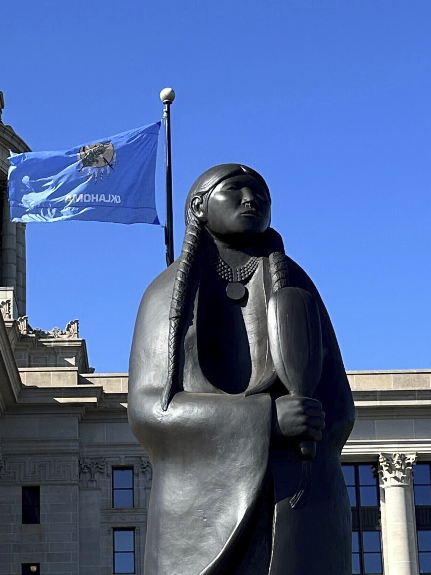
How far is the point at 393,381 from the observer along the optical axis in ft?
215

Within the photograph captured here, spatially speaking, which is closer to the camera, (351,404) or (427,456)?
(351,404)

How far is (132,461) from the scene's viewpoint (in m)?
64.3

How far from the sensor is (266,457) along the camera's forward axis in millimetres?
8280

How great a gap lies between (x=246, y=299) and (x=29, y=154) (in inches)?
1248

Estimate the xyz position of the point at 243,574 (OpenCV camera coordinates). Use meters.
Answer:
(0.16, 1.64, 8.13)

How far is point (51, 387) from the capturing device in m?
64.2

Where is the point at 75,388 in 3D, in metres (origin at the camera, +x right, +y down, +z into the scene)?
(-6.26, 4.52, 63.77)

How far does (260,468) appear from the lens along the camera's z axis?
8242 millimetres

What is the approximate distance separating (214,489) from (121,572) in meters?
56.1

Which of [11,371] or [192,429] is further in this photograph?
[11,371]

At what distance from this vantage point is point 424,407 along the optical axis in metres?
64.8

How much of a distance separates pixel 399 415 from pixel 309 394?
57.2 m

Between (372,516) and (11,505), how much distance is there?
16077mm

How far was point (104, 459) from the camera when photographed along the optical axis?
64322mm

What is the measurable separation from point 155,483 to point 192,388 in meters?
0.64

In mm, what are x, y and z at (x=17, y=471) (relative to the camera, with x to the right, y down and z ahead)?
(-8865, 8219, 63635)

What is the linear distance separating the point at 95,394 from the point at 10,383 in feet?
13.7

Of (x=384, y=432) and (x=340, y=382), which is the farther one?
(x=384, y=432)

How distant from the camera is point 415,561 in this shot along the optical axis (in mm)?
62627

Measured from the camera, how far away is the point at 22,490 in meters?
63.4
